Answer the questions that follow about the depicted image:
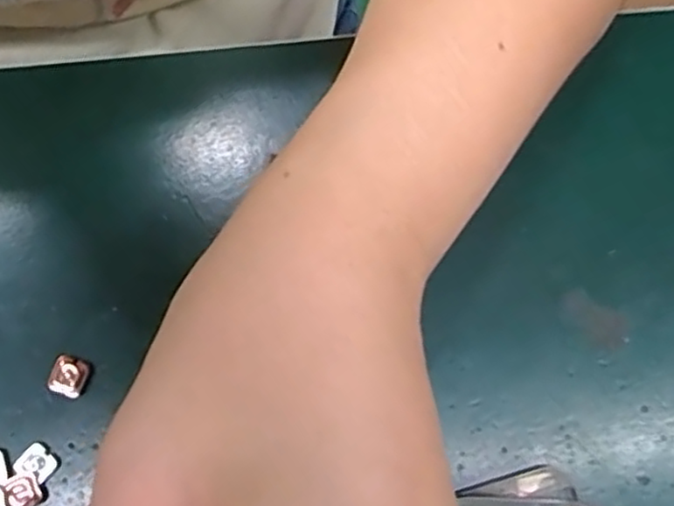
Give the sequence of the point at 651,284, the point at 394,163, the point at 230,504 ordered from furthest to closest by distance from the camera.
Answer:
the point at 651,284
the point at 394,163
the point at 230,504

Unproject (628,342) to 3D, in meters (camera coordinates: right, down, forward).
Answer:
(0.088, 0.027, 0.214)

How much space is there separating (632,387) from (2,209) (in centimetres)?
20.2

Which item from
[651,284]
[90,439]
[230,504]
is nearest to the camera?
[230,504]

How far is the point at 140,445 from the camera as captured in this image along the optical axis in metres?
0.118

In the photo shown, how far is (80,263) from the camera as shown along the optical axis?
0.215 metres

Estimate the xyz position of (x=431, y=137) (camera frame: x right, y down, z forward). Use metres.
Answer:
(0.021, -0.025, 0.153)

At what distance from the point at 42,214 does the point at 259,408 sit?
0.452ft

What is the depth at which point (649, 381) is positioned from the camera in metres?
0.211

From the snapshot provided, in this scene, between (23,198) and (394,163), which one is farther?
(23,198)

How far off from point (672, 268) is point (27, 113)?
0.697ft

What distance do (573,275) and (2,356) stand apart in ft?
0.577

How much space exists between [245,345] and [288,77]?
137 mm

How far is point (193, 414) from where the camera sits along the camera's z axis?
116 millimetres

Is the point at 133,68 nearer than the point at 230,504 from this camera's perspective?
No

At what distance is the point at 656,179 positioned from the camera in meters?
0.226

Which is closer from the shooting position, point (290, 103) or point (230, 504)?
point (230, 504)

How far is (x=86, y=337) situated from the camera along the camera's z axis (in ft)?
0.677

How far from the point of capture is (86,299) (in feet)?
0.693

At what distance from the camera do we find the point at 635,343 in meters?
0.214

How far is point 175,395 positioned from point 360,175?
0.058 metres

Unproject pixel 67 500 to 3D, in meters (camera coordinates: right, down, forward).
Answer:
(-0.078, 0.072, 0.195)

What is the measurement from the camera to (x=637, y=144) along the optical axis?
0.747 feet
